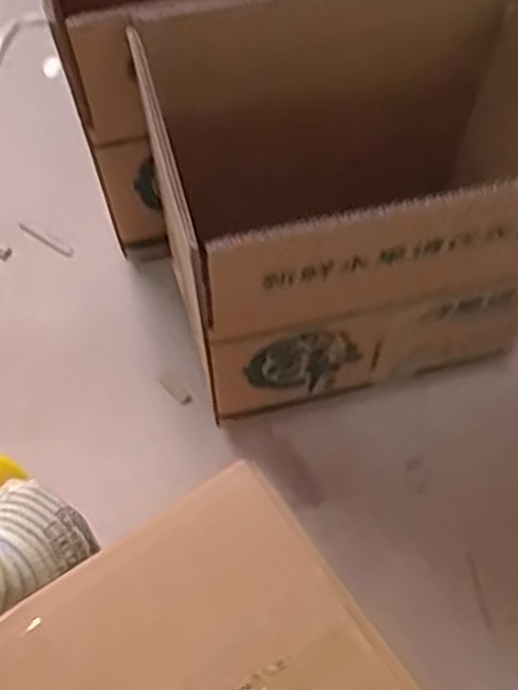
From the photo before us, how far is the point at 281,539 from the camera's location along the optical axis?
0.38 m

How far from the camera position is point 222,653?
35.8 centimetres

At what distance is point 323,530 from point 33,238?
0.44m

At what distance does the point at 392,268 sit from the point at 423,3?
0.678 feet

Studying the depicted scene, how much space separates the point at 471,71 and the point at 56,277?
461mm

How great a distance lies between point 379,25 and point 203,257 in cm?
25.5

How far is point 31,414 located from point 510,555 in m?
0.49

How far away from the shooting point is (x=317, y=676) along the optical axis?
351mm

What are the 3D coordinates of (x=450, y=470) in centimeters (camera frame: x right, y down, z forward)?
(18.3, 12.0, 70.8)

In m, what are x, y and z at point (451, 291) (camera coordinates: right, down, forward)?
(0.149, -0.041, 0.587)

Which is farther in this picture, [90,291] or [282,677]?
[90,291]

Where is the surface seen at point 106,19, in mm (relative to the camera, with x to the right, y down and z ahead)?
(-105, -223, 544)

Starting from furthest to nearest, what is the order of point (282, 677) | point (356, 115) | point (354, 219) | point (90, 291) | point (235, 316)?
point (90, 291) → point (356, 115) → point (235, 316) → point (354, 219) → point (282, 677)

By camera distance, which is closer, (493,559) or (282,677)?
(282,677)

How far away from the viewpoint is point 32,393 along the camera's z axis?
2.550 feet

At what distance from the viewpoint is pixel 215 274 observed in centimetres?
47.7

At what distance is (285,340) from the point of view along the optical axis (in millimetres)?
588

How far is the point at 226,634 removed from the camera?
36.3 centimetres

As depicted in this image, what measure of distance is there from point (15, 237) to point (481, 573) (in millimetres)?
593

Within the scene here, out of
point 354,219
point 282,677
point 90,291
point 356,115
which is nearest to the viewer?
point 282,677

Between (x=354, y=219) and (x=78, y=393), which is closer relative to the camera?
(x=354, y=219)

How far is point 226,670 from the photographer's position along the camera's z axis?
354 mm

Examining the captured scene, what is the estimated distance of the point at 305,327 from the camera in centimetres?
57.5
